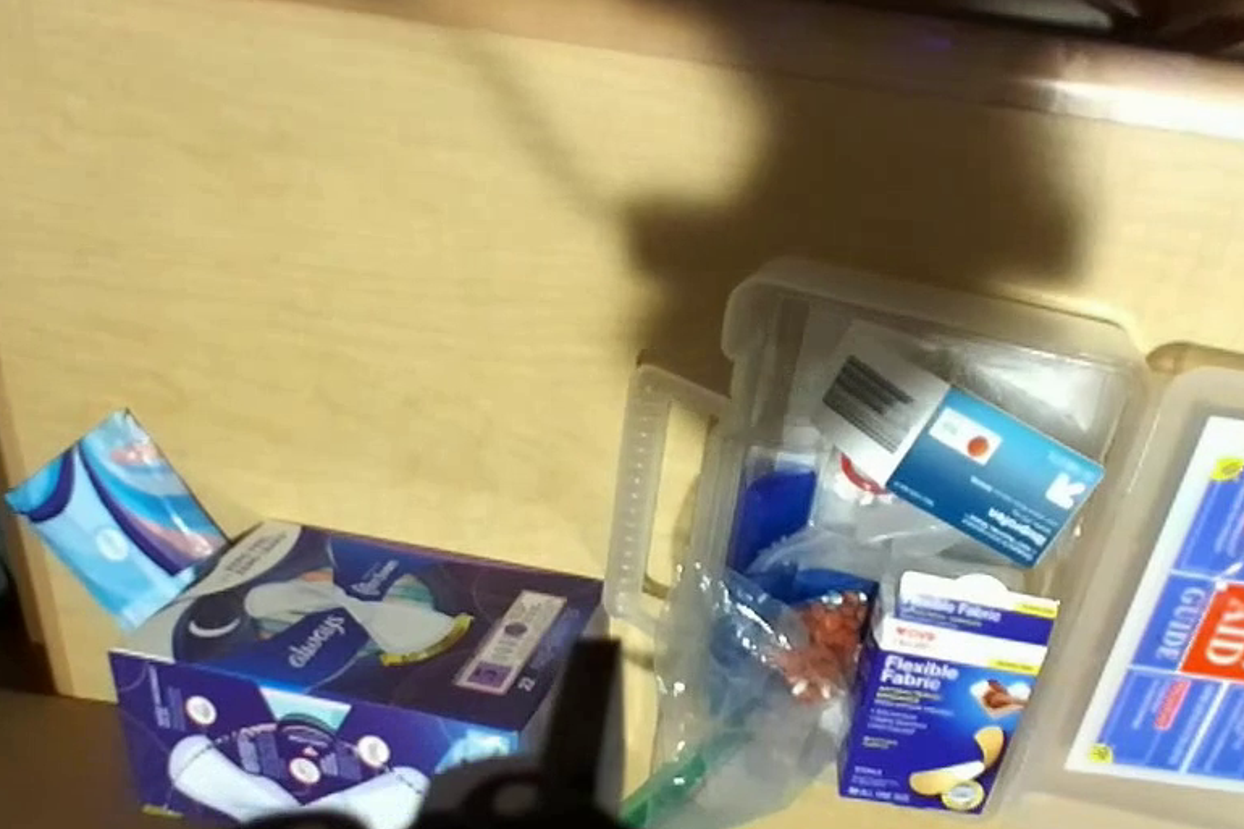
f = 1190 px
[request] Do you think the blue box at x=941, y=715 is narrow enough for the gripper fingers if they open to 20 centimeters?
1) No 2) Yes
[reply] 2)
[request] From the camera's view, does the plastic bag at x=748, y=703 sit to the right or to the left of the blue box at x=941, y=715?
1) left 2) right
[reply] 1)
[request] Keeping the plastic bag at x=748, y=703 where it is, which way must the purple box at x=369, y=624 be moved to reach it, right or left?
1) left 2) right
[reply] 2)
